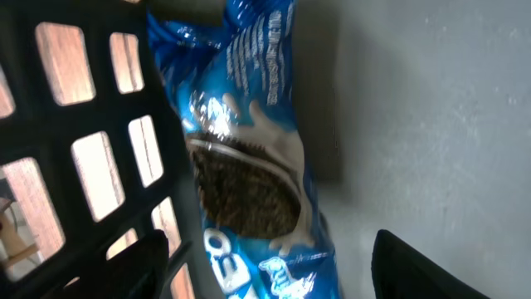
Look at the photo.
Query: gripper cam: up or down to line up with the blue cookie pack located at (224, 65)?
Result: Up.
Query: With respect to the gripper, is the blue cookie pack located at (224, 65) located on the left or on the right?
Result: Left.
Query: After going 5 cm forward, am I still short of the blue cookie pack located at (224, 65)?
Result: No.
